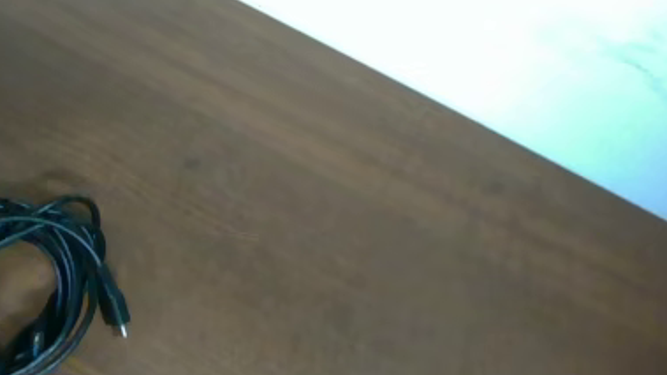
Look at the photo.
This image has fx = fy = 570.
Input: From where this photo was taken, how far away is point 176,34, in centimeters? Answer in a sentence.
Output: From where the picture was taken, point 176,34 is about 53.4 cm away.
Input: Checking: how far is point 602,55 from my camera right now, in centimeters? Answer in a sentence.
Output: By my estimate, point 602,55 is 52.7 cm from the camera.
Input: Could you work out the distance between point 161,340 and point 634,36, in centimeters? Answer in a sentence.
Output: The actual distance between point 161,340 and point 634,36 is close to 44.8 cm.
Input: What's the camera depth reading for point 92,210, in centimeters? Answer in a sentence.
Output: The camera depth at point 92,210 is 39.2 cm.
